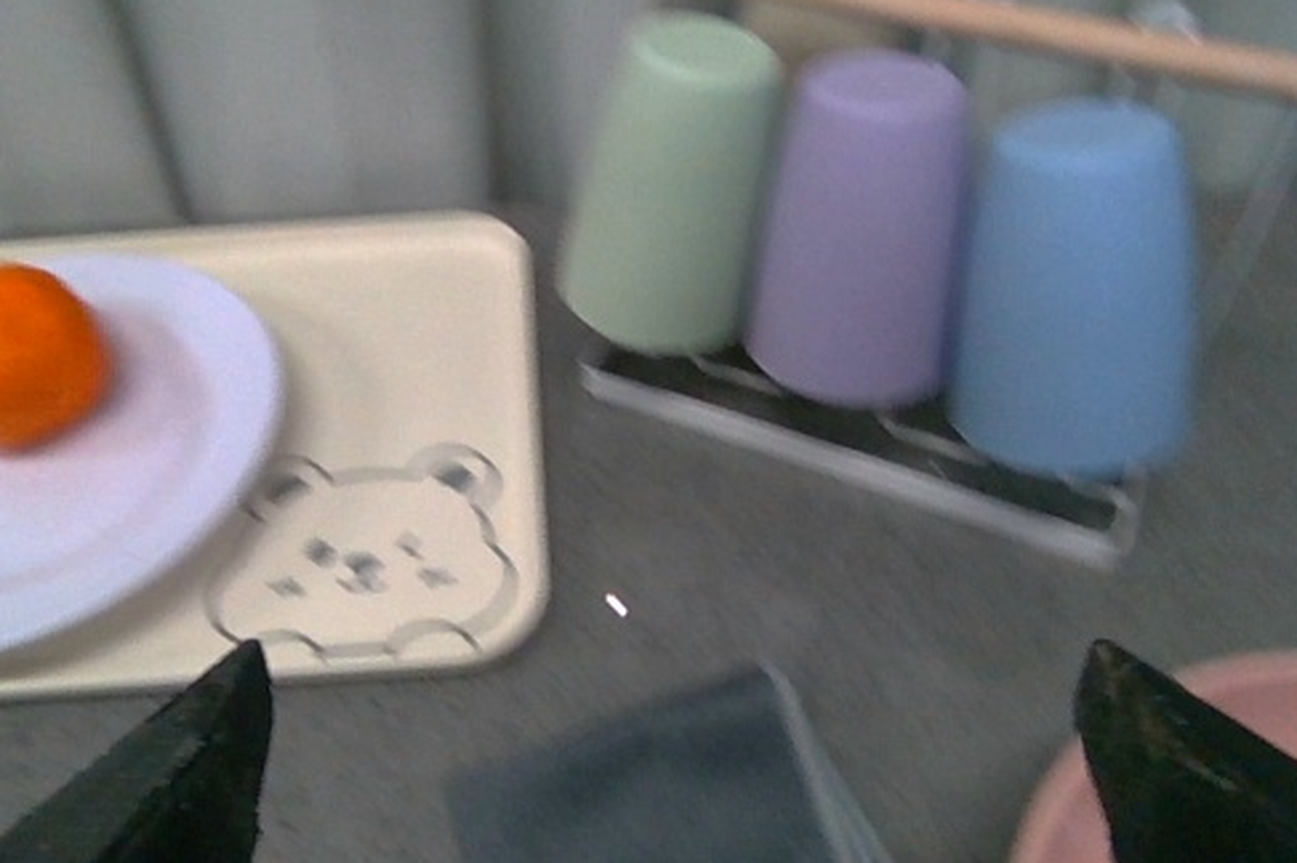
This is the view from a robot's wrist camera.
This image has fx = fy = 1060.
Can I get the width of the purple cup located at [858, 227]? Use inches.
About 2.6 inches
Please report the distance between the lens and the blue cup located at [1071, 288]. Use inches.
About 12.9 inches
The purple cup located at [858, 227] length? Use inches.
About 4.8 inches
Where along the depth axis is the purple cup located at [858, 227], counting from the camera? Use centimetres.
About 35.2 centimetres
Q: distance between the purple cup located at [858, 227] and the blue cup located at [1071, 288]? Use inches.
About 2.7 inches
